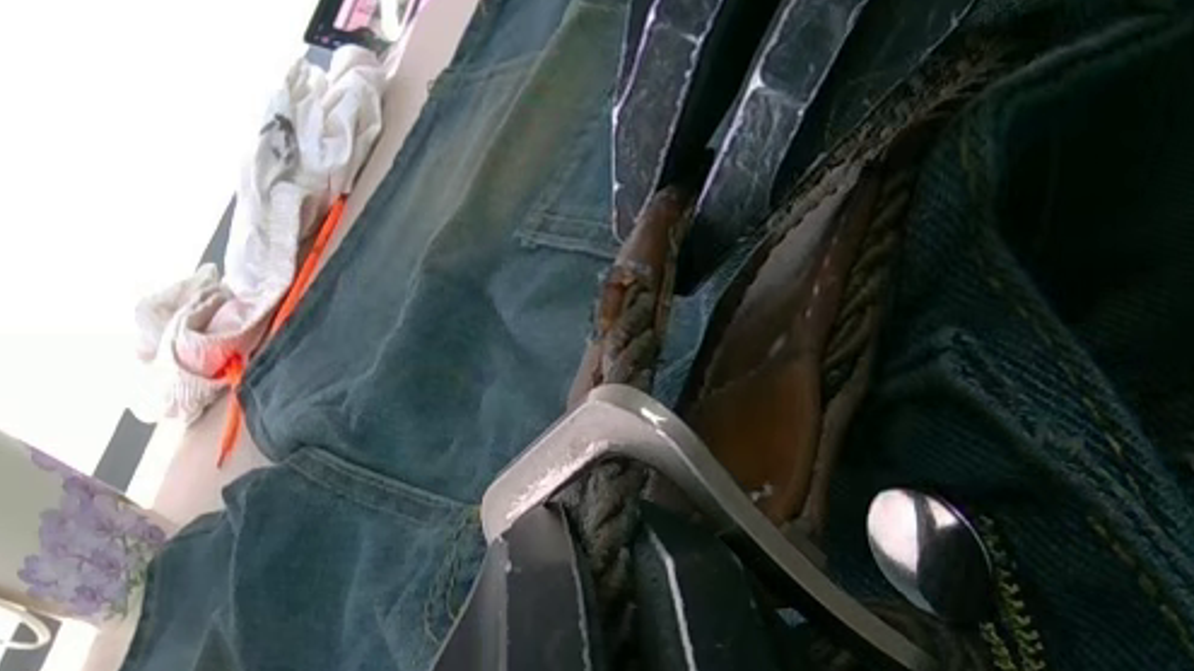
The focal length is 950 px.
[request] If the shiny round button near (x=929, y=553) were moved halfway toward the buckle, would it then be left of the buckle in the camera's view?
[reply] no
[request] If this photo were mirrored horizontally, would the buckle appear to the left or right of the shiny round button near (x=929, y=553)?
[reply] right
